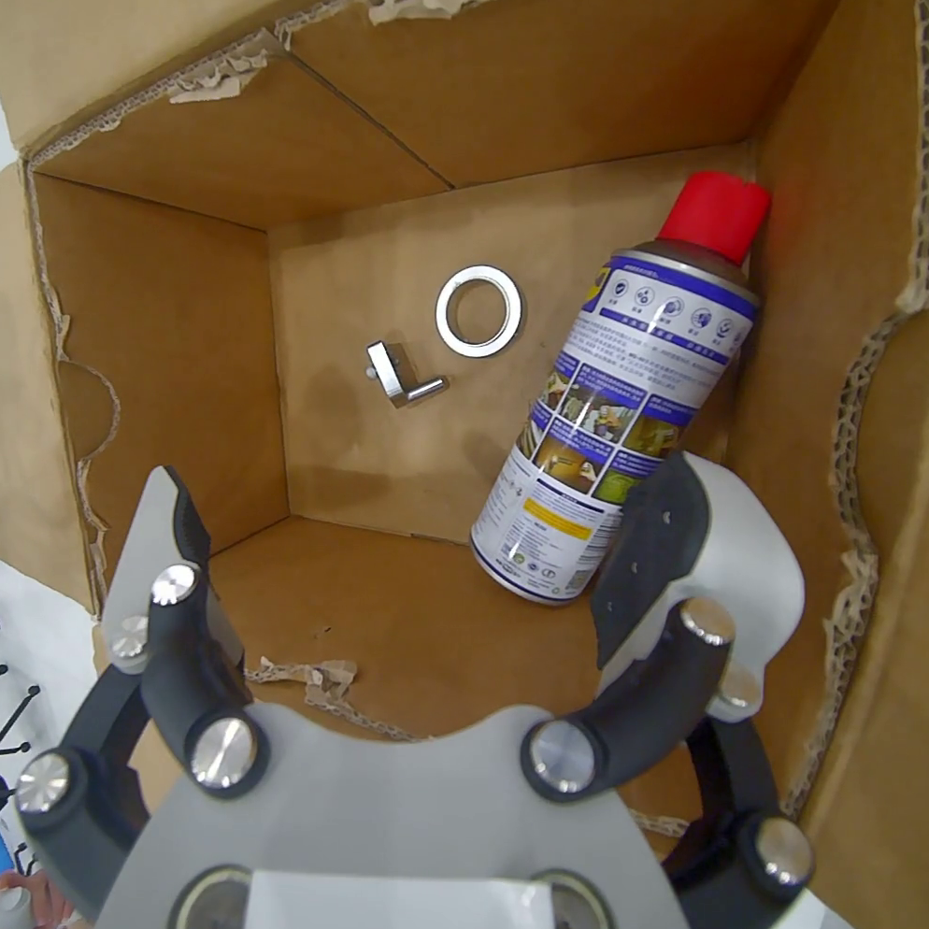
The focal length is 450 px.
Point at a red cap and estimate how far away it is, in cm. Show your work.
Location: (715, 217)
Opposite edges: (676, 199), (757, 230)
Size in pixels = sqrt((757 - 676)**2 + (230 - 199)**2) = 87 px
Real size ~ 3.3 cm
Depth = focal length * real size / size in pixels = 450 * 3.3 / 87 = 17.1 cm
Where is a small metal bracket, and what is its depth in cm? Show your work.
Location: (390, 376)
Opposite edges: (367, 356), (427, 397)
Size in pixels = sqrt((427 - 367)**2 + (397 - 356)**2) = 73 px
Real size ~ 4.3 cm
Depth = focal length * real size / size in pixels = 450 * 4.3 / 73 = 26.5 cm
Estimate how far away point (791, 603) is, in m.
0.07
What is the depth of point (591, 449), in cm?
18.7
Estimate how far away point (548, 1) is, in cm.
11.0
